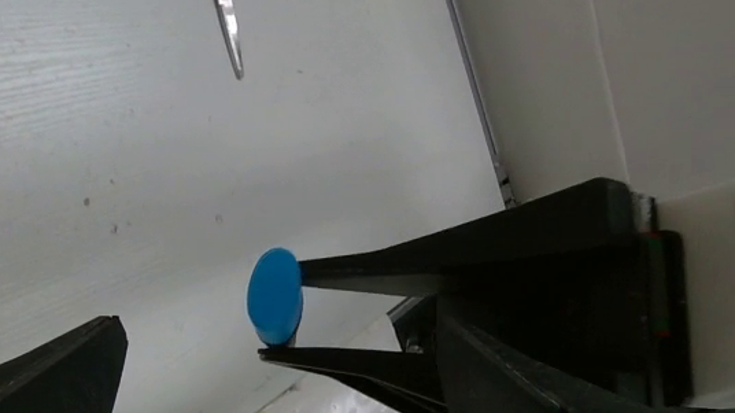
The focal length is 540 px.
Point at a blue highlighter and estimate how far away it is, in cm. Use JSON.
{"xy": [276, 280], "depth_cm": 18.3}
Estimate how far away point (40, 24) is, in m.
0.357
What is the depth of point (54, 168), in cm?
35.5
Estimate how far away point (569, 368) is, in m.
0.150
